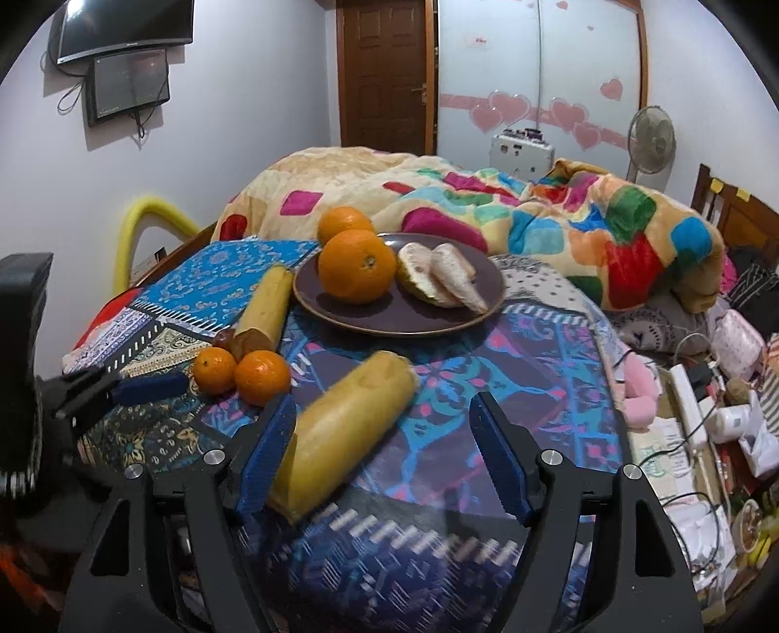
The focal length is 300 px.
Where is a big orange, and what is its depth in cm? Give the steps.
Location: (355, 264)
Edge pixels: (324, 245), (388, 288)
Size in the image = sqrt((388 - 324)**2 + (288 - 245)**2) = 77 px
Physical size ~ 6.2 cm
Depth = focal length * physical size / size in the image = 300 * 6.2 / 77 = 24.2 cm
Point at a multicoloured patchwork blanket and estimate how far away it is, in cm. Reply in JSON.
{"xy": [618, 238], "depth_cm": 49.3}
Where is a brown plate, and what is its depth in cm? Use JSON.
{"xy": [396, 313], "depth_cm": 24.8}
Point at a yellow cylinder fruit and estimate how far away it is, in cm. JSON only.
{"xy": [342, 425], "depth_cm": 13.3}
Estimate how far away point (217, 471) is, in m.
0.064
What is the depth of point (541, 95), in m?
1.315
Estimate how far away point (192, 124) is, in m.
1.030
